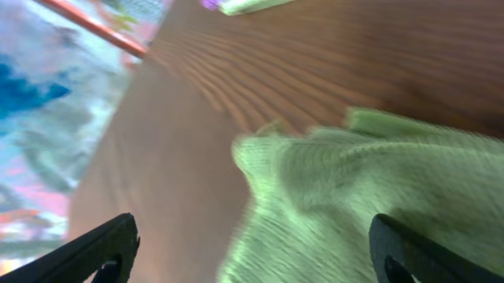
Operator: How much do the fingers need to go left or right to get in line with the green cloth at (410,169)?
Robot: right 0.067 metres
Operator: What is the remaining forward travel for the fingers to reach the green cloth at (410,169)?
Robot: ~0.019 metres
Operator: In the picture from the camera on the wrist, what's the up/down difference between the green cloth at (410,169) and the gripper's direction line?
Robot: up 0.017 metres
